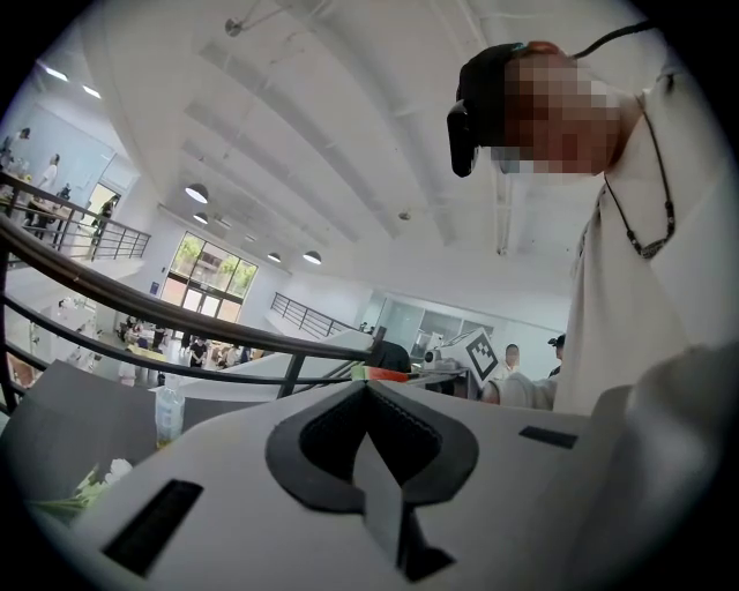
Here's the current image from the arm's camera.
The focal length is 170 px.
> So which is further, the spot at pixel (487,260) or the spot at pixel (397,284)?
A) the spot at pixel (487,260)
B) the spot at pixel (397,284)
B
> Depth check: which is nearer the camera, the spot at pixel (247,194) or the spot at pixel (392,177)?
A) the spot at pixel (392,177)
B) the spot at pixel (247,194)
A
> Estimate depth: the spot at pixel (330,163).
A) 12.8 feet
B) 8.8 feet
B
> Is the spot at pixel (382,151) more remote from the camera than the spot at pixel (457,275)?
A) Yes
B) No
B
> I want to know how far the spot at pixel (457,275) is from the spot at pixel (247,194).
A) 18.6 feet
B) 44.3 feet
C) 28.7 feet
A
